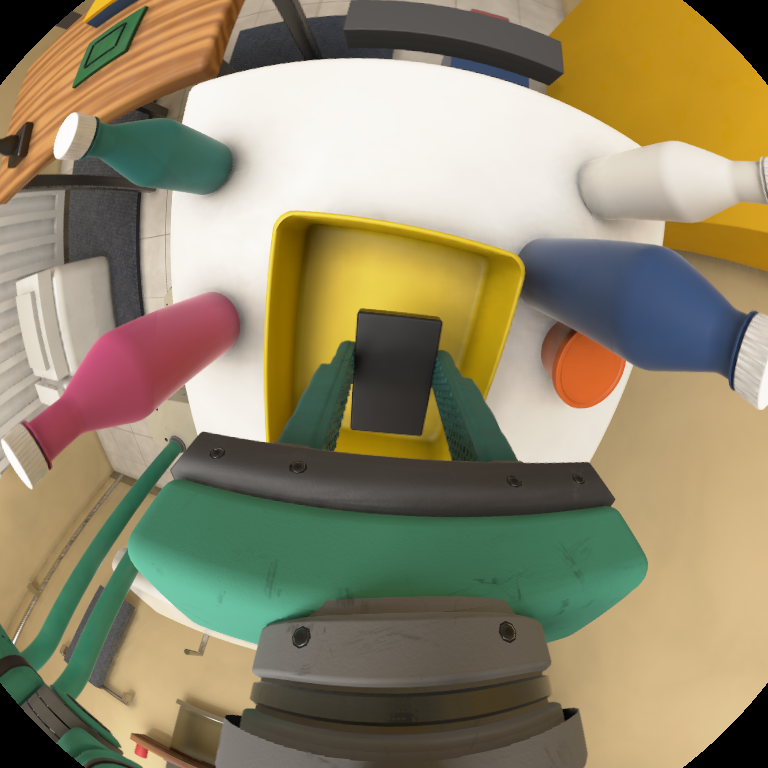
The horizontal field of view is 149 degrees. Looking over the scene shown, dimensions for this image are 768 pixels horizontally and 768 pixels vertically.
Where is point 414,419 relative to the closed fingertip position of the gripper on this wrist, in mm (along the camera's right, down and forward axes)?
(15, 42, 5)

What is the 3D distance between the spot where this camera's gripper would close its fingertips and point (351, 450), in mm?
130

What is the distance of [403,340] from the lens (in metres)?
0.187

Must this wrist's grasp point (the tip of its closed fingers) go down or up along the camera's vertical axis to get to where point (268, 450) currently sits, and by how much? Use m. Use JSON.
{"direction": "down", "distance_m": 0.035}

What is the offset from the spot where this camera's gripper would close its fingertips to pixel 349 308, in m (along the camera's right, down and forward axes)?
(-0.040, -0.056, 0.064)

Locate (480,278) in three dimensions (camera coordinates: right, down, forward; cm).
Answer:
(9.1, -10.0, 25.5)

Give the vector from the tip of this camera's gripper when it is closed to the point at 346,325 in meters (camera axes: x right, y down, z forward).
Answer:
(-0.044, -0.041, 0.072)

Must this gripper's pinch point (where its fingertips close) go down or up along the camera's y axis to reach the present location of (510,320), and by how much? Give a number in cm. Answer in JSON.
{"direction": "up", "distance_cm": 3.0}

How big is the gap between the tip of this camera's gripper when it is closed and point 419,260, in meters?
0.109

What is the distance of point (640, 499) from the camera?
1.707 feet

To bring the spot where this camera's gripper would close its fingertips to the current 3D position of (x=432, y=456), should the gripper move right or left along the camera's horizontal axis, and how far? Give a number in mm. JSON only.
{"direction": "right", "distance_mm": 46}

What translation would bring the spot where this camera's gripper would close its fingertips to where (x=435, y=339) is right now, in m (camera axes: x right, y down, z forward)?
(0.026, -0.012, -0.022)

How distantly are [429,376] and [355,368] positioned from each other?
0.165 feet

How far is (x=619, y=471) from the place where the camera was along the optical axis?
0.627 meters

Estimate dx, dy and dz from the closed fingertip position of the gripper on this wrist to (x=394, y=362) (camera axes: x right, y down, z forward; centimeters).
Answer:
(0.0, 0.2, -1.4)

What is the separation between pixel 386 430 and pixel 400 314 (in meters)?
0.086

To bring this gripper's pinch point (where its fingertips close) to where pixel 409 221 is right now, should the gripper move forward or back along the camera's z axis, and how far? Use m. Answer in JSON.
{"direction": "forward", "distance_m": 0.030}

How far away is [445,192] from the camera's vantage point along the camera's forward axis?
0.224m

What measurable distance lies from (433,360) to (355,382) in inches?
2.16

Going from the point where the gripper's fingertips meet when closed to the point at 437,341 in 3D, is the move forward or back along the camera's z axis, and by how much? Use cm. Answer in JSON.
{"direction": "back", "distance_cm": 2.1}
